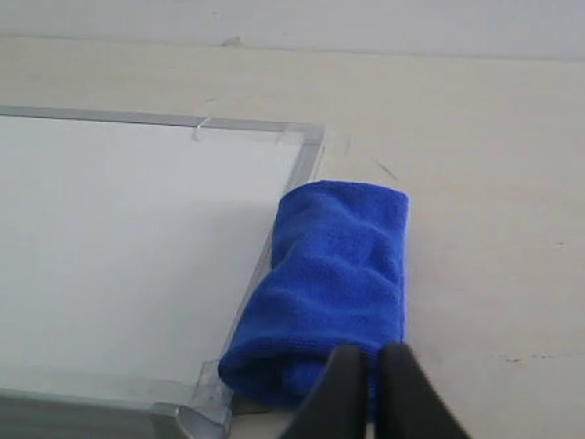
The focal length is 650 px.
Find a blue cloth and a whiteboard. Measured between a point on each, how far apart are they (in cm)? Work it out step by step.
Blue cloth: pixel (332, 289), depth ~ 32.8 cm
Whiteboard: pixel (113, 230), depth ~ 42.6 cm
Gap across the image ~ 15.1 cm
Depth gap = 42.6 - 32.8 = 9.8 cm
Total distance = sqrt(gap across the image**2 + depth gap**2) = sqrt(15.1**2 + 9.8**2) = 18.0 cm
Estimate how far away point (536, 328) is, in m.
0.36
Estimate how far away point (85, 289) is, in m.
0.38
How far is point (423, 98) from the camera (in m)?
0.58
